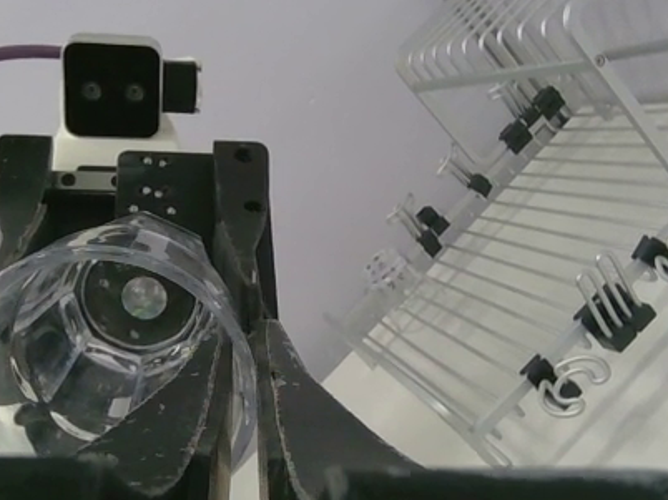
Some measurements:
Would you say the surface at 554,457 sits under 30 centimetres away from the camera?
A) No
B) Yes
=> A) No
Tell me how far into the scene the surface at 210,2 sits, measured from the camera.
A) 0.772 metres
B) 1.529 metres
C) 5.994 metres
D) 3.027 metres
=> A) 0.772 metres
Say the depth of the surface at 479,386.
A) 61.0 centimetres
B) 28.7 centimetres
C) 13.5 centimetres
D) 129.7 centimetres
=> A) 61.0 centimetres
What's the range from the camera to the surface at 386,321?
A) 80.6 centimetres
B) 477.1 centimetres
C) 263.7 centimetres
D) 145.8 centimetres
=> A) 80.6 centimetres
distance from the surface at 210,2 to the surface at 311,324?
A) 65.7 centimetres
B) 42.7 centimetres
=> B) 42.7 centimetres
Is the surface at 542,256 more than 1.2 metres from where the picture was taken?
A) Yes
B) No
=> B) No
